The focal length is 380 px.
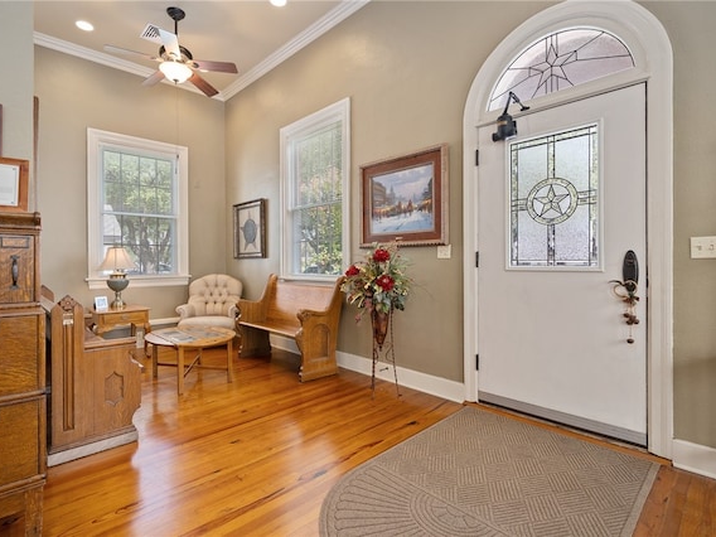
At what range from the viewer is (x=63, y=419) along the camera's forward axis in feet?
6.86

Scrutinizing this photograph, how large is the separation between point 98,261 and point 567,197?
5151mm

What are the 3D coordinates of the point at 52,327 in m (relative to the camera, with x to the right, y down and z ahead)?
(-1.69, 0.33, 2.03)

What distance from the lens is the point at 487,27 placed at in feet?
9.60

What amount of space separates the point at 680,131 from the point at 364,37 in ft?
9.24

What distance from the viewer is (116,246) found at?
4.80m

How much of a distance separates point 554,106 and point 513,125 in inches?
10.4

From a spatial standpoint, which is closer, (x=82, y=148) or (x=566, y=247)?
(x=566, y=247)

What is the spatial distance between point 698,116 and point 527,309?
1.43 meters

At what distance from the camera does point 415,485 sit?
75.4 inches

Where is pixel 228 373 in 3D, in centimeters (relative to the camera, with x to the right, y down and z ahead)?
(-121, 99, 350)

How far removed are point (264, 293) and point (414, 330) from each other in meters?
2.06

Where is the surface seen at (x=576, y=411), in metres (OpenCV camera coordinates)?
(1.43, 0.94, 2.53)

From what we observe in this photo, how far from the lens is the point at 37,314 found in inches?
56.6

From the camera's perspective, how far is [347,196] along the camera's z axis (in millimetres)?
3958

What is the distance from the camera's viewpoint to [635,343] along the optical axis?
2.30 m

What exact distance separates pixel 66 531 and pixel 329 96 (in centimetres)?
406

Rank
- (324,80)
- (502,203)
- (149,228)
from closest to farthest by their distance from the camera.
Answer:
(502,203)
(324,80)
(149,228)

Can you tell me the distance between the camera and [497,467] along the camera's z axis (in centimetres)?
209

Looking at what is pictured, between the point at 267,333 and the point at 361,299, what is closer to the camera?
the point at 361,299

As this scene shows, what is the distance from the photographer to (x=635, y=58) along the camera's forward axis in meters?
2.29

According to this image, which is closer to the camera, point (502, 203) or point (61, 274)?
point (502, 203)

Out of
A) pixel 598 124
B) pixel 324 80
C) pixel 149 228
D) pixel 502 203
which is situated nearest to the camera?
pixel 598 124
